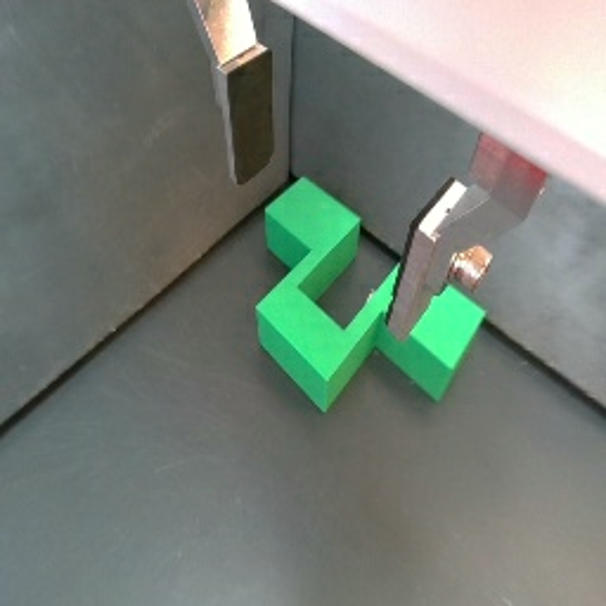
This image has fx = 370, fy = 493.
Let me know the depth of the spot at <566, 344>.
24.0 cm
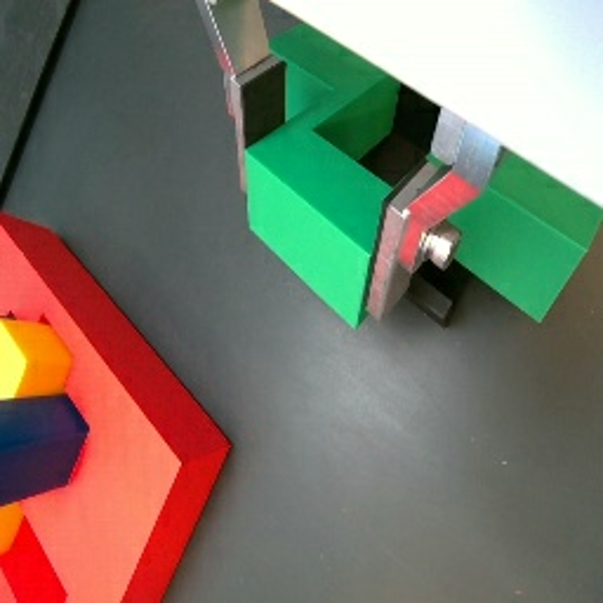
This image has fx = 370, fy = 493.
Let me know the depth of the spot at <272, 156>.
15.4 cm
